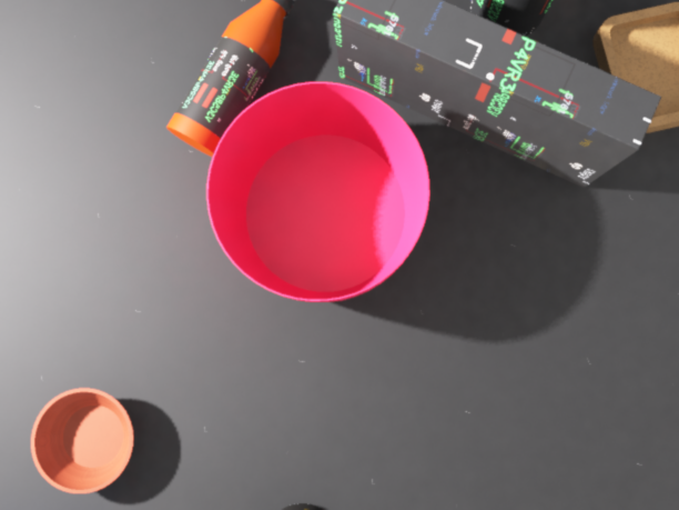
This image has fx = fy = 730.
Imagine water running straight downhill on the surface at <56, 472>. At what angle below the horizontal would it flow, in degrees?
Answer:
approx. 66 deg
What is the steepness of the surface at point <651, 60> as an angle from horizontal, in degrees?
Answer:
approx. 0 deg
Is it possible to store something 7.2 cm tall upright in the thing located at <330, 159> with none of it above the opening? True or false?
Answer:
true
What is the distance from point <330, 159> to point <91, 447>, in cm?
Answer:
approx. 34.7 cm
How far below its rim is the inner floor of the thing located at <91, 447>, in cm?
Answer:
approx. 2.7 cm
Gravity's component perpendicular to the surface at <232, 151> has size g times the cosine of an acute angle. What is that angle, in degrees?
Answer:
approx. 87 deg
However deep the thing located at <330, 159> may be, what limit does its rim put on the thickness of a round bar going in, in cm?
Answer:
approx. 17.8 cm
